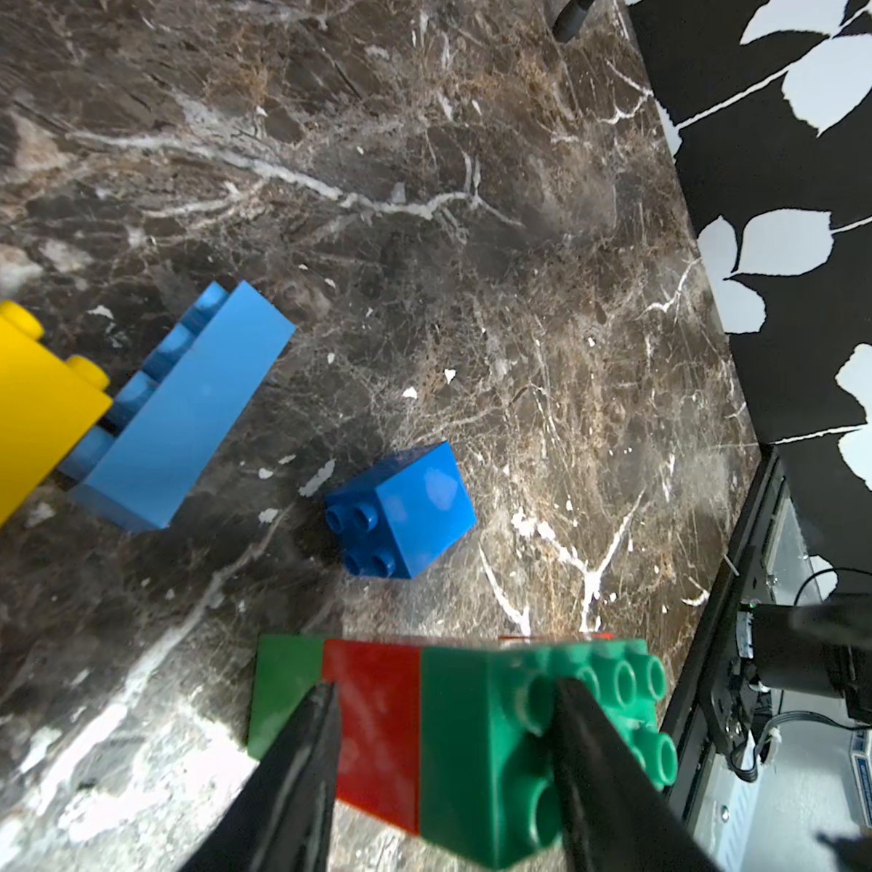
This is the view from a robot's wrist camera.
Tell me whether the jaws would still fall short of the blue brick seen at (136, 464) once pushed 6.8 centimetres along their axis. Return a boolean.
False

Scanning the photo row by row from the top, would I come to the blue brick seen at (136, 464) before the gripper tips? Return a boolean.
True.

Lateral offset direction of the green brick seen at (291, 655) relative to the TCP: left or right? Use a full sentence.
With respect to the fingers, the green brick seen at (291, 655) is located on the left.

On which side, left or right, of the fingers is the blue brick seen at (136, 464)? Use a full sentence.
To bring the tool in line with the blue brick seen at (136, 464), nudge it left.

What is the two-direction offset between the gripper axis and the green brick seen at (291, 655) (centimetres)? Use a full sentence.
In the gripper's own frame, pointing the fingers straight at the green brick seen at (291, 655) calls for a shift of 4 centimetres left and 3 centimetres down.

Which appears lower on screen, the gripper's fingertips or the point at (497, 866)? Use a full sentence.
In the 2D image, the point at (497, 866) appears lower than the gripper's fingertips.

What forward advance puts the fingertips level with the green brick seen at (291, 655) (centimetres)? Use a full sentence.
Along the tool axis, the green brick seen at (291, 655) sits beyond the tool tip by 3 centimetres.

